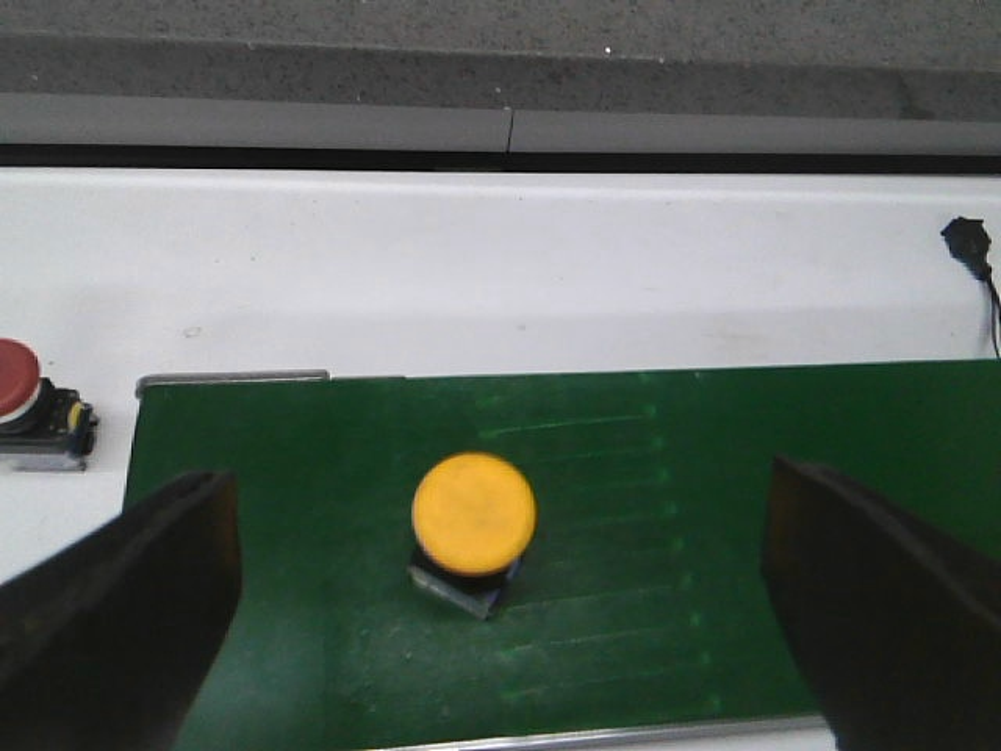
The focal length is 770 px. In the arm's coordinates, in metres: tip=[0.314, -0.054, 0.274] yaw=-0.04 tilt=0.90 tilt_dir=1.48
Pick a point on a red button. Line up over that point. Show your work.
Red button: pixel (19, 363)
Where the gripper would land: (445, 706)
Offset right in the picture ~ -0.182 m
Offset up in the picture ~ 0.122 m
Picture right, in the arm's axes = (cos(yaw), sin(yaw)) = (cos(-0.04), sin(-0.04)) = (0.999, -0.040)
Picture up, in the arm's axes = (-sin(yaw), cos(yaw)) = (0.040, 0.999)
Move = offset right * picture right + offset up * picture up = -0.182 * (0.999, -0.040) + 0.122 * (0.040, 0.999) = (-0.177, 0.129) m
Goal = tip + move = (0.314, -0.054) + (-0.177, 0.129) = (0.137, 0.075) m
Length of the move = sqrt((-0.177)**2 + 0.129**2) = 0.219 m
Lined up before moving (within 0.02 m)? 0.219 >= 0.02, so no
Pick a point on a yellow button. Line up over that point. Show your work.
Yellow button: pixel (474, 501)
Where the gripper would land: (445, 706)
Offset right in the picture ~ 0.005 m
Offset up in the picture ~ 0.056 m
Picture right, in the arm's axes = (cos(yaw), sin(yaw)) = (cos(-0.04), sin(-0.04)) = (0.999, -0.040)
Picture up, in the arm's axes = (-sin(yaw), cos(yaw)) = (0.040, 0.999)
Move = offset right * picture right + offset up * picture up = 0.005 * (0.999, -0.040) + 0.056 * (0.040, 0.999) = (0.007, 0.056) m
Goal = tip + move = (0.314, -0.054) + (0.007, 0.056) = (0.321, 0.002) m
Length of the move = sqrt(0.007**2 + 0.056**2) = 0.056 m
Lined up before moving (within 0.02 m)? 0.056 >= 0.02, so no
